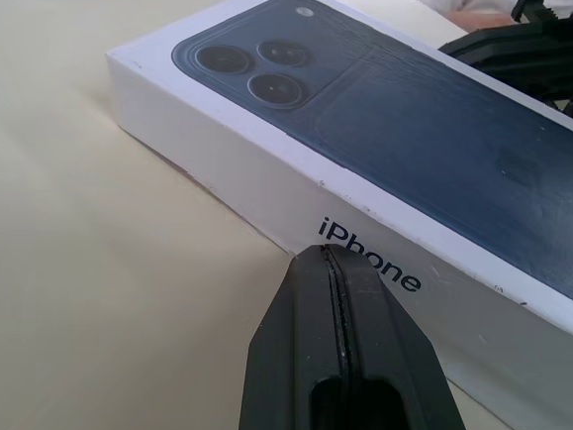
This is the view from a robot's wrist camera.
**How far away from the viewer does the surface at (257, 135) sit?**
3.8 in.

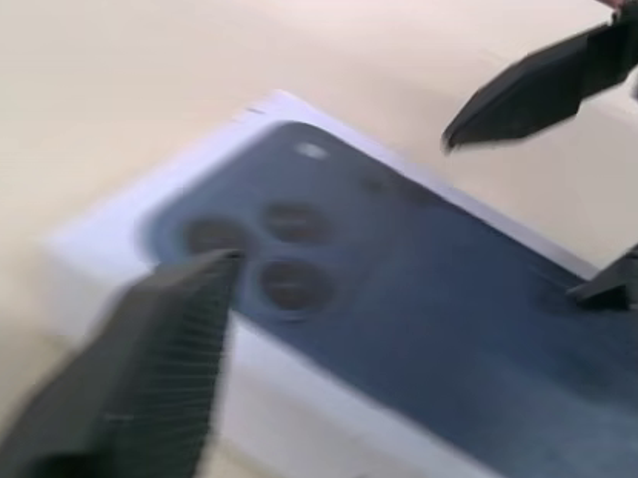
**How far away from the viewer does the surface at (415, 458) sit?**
4.8 in.

